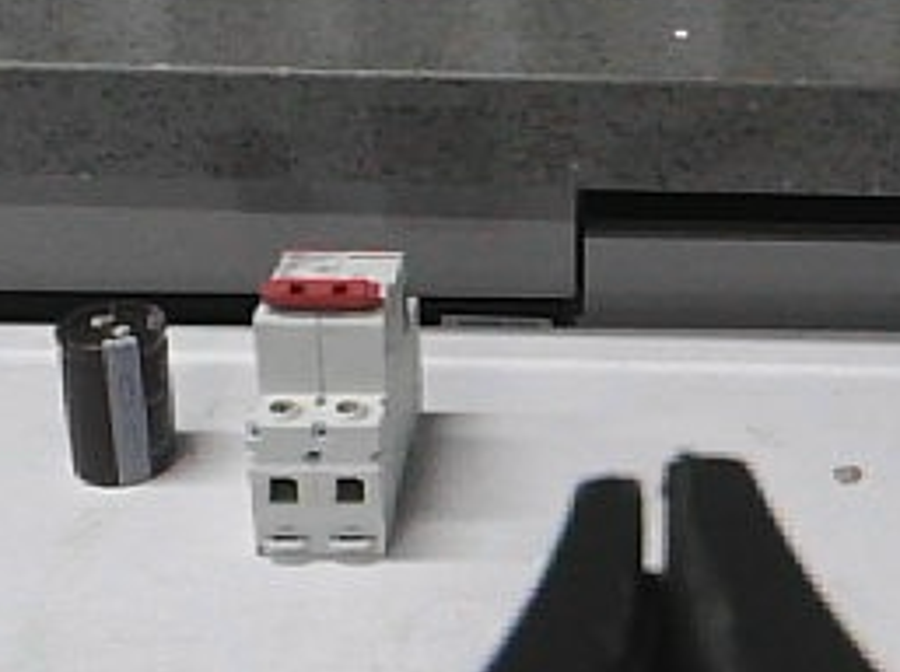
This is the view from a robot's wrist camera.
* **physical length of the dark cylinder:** 5 centimeters
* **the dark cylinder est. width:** 3 centimeters
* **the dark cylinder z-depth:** 48 centimeters
